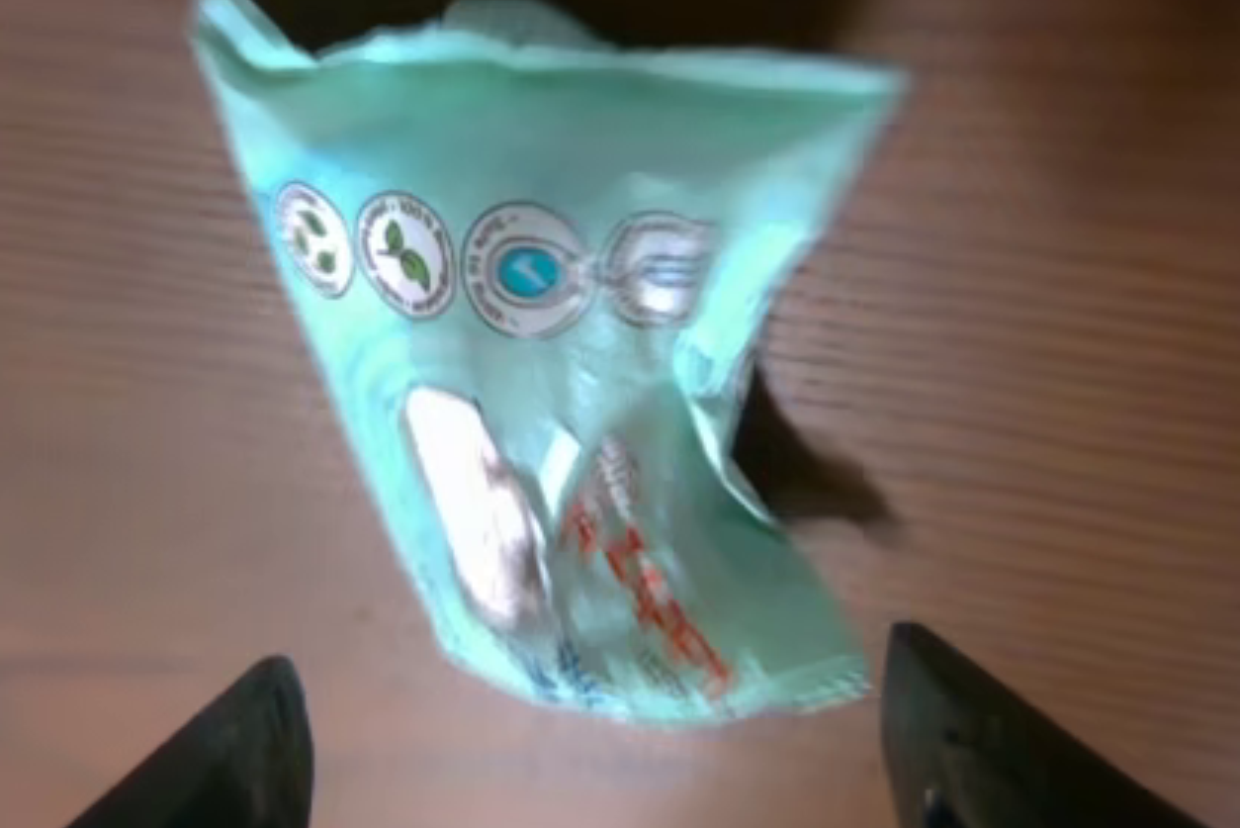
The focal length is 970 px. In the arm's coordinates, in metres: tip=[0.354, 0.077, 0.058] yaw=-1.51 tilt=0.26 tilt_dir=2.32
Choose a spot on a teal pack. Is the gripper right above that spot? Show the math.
Teal pack: at (550, 197)
Spot straight below the gripper: (622, 506)
Offset right in the picture ≈ -0.009 m
Offset up in the picture ≈ 0.040 m
Picture right, in the arm's axes = (cos(yaw), sin(yaw)) = (cos(-1.51), sin(-1.51)) = (0.061, -0.998)
Picture up, in the arm's axes = (-sin(yaw), cos(yaw)) = (0.998, 0.061)
Move = offset right × picture right + offset up × picture up = -0.009 × (0.061, -0.998) + 0.040 × (0.998, 0.061) = (0.039, 0.011) m
New position = tip + move = (0.354, 0.077) + (0.039, 0.011) = (0.393, 0.088) m
Length of the move = √(0.039² + 0.011²) = 0.041 m
Lined up (within 0.02 m)? 0.041 ≥ 0.02, so no
